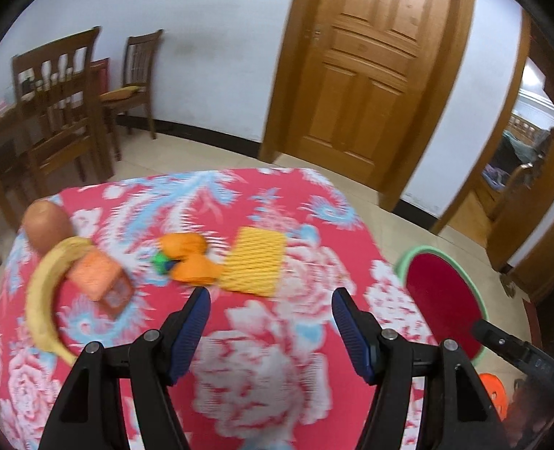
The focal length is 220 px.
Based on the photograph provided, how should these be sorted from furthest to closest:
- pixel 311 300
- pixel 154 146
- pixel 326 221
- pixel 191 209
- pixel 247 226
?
1. pixel 154 146
2. pixel 326 221
3. pixel 191 209
4. pixel 247 226
5. pixel 311 300

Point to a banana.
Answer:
(43, 293)

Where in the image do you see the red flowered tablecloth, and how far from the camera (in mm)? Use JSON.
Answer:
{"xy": [254, 355], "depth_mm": 173}

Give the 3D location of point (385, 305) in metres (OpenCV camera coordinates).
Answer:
(0.132, 0.096, 0.235)

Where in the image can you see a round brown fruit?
(45, 225)

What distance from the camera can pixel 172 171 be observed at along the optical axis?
1.28 m

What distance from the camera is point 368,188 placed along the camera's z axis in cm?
155.1

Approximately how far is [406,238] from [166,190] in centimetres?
135.8

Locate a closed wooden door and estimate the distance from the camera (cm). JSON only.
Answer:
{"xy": [362, 79], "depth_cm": 111.3}

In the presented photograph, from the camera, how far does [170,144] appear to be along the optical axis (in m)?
1.51

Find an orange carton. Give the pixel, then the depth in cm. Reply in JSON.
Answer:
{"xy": [101, 279], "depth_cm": 14.4}

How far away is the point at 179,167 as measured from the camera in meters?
1.32

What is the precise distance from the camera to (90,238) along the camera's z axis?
0.21 meters

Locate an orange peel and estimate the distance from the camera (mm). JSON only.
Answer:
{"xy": [190, 257], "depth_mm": 202}

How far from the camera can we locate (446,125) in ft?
2.97

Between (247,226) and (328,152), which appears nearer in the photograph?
(247,226)

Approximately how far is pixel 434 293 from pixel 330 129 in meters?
1.30

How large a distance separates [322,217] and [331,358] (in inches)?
8.01

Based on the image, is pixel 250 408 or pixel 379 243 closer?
pixel 250 408

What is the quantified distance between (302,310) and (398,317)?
0.12 m

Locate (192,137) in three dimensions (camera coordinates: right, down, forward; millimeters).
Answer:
(-655, -693, 1568)

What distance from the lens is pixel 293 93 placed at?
1269 mm

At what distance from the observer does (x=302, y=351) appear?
18.2 cm
